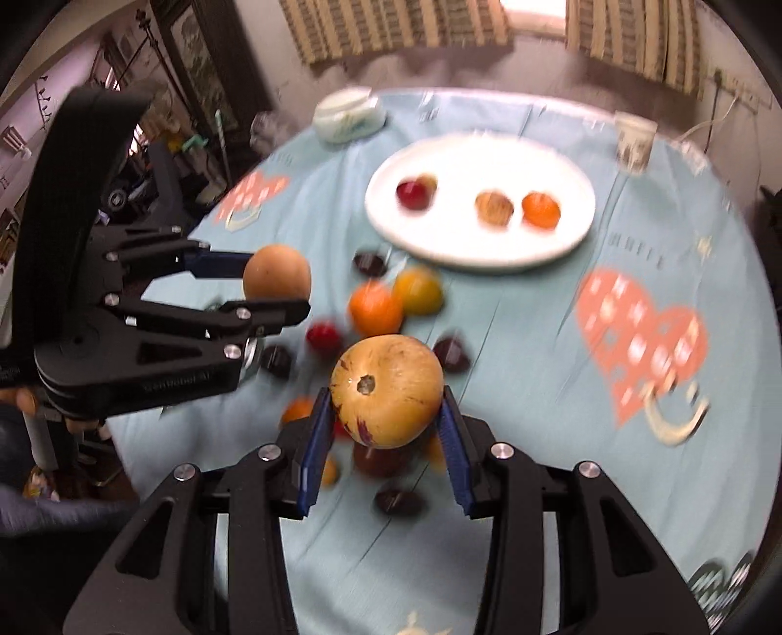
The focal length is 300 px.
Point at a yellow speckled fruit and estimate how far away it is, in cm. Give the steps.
Location: (416, 287)
Edge pixels: (411, 267), (424, 315)
Apparent size = √((424 − 411)² + (315 − 267)²) = 50 px
Real size ≈ 4.0 cm
Distance = focal length × real size / apparent size = 300 × 4.0 / 50 = 24.0 cm
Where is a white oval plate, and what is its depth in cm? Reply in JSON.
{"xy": [468, 164], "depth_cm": 35.2}
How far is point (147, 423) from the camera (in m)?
0.25
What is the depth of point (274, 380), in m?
0.25
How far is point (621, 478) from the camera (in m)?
0.14
